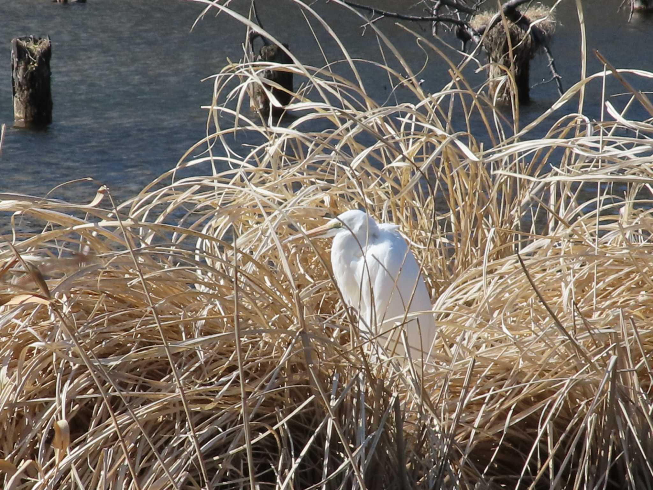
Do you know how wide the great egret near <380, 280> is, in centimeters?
24.9cm
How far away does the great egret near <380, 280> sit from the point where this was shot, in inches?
146.5in
